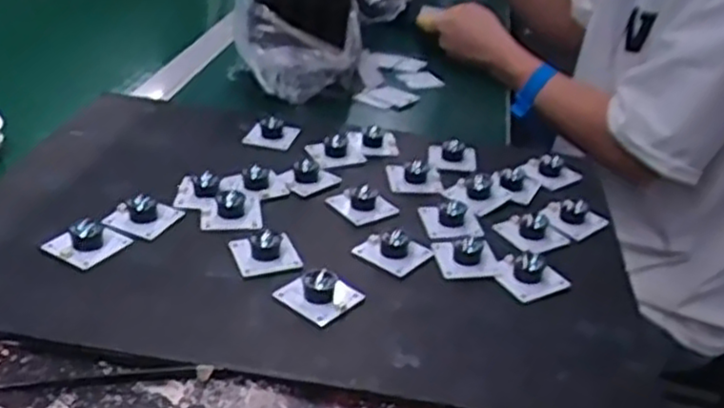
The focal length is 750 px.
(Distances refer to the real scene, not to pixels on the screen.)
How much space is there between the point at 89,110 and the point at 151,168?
0.13m

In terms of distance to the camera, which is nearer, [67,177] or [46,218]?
[46,218]

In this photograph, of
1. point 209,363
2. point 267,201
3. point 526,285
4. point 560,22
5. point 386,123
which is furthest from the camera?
point 560,22

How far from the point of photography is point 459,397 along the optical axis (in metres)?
0.42

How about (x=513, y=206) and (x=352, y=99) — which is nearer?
(x=513, y=206)

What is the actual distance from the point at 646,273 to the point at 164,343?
606 millimetres

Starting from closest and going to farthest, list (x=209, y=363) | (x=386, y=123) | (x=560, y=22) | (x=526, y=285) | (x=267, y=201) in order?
(x=209, y=363)
(x=526, y=285)
(x=267, y=201)
(x=386, y=123)
(x=560, y=22)

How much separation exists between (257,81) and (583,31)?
57.2 cm

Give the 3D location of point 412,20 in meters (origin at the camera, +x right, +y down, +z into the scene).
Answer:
(0.068, -0.249, 1.017)

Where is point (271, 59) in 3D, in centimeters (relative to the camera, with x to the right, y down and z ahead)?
(-9.2, -14.7, 76.2)

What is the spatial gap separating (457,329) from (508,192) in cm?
19.0

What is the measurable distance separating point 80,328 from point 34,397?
55 millimetres

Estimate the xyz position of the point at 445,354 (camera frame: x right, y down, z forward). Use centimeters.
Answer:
(4.9, 8.8, 44.1)

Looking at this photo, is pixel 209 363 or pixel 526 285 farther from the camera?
pixel 526 285

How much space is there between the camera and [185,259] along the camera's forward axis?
51.8 cm

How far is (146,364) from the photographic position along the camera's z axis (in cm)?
43.0

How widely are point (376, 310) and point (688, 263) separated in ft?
1.66

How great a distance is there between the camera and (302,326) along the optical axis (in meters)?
0.47

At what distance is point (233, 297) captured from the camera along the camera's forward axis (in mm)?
485

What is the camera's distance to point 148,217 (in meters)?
0.55

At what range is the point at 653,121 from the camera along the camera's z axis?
0.79 m

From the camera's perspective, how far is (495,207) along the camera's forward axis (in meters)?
0.61

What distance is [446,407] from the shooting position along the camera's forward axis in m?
0.42
